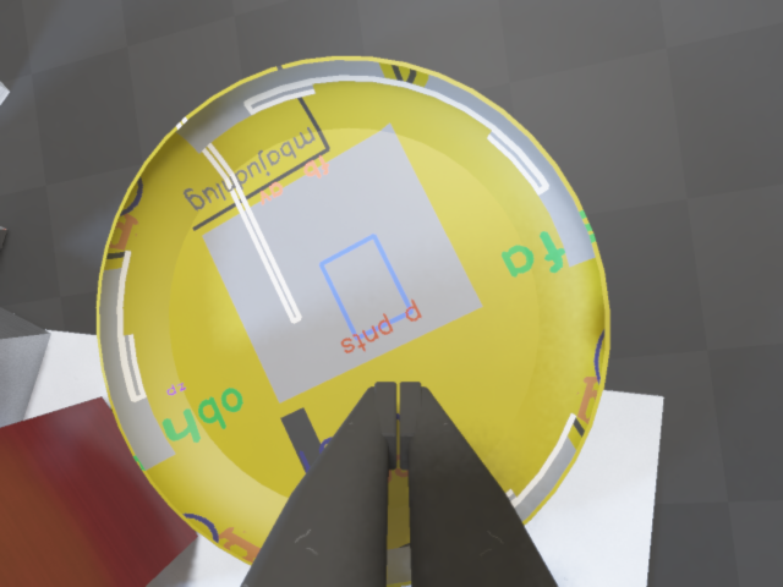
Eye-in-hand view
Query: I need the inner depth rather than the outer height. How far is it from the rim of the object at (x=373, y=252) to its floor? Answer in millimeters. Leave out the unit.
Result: 18
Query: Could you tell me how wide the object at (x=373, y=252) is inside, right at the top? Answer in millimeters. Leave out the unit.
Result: 186
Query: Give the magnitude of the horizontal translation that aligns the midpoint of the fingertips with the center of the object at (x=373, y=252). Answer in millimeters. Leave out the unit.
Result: 36
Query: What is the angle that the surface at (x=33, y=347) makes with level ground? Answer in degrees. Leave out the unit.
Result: 90
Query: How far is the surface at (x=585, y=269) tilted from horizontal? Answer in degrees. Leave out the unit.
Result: 59
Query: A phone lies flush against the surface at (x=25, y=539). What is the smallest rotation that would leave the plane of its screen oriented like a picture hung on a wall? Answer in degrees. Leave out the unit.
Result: 0
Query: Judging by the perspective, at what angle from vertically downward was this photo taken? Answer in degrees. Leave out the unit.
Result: 10
